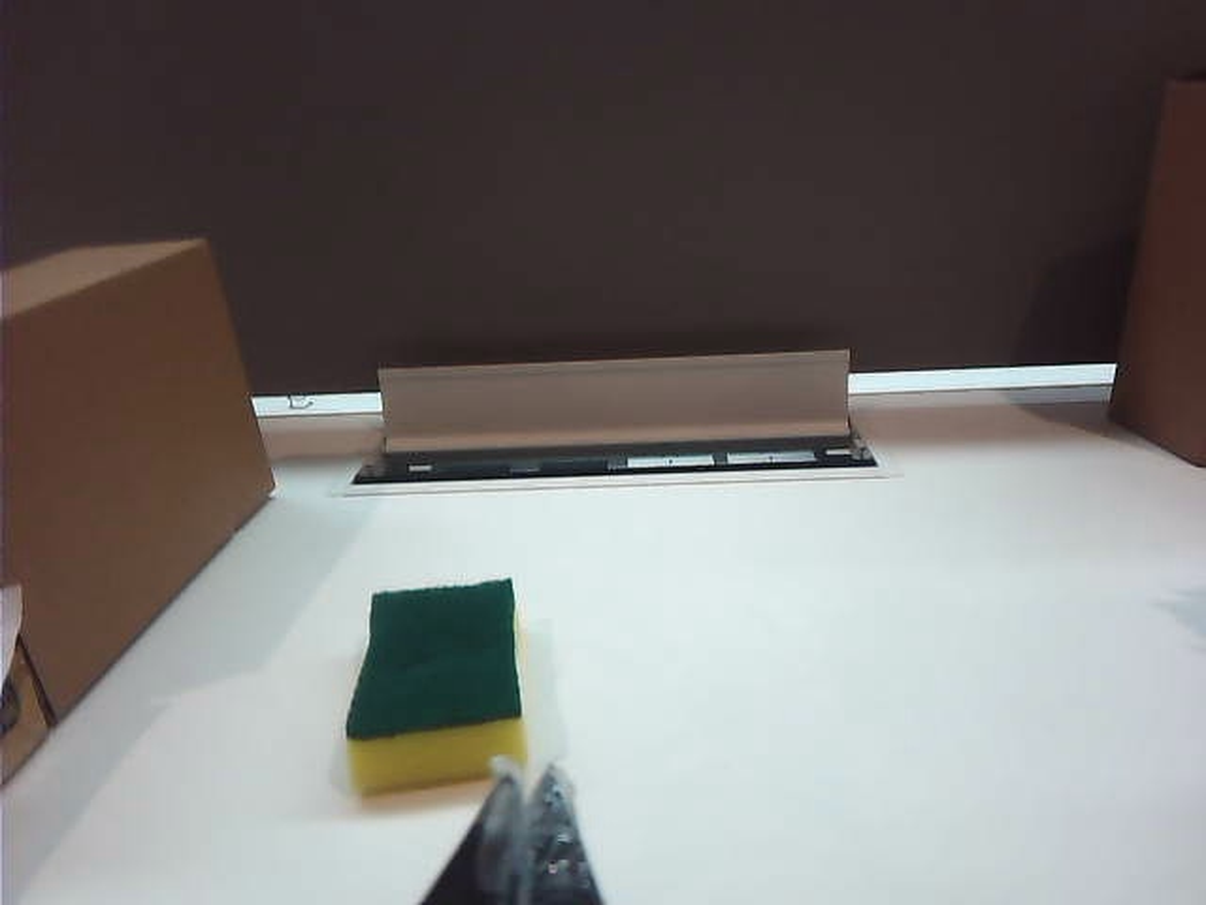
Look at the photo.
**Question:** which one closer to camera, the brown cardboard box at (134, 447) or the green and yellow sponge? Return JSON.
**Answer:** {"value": "green and yellow sponge"}

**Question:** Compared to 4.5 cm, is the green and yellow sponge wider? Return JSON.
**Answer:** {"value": true}

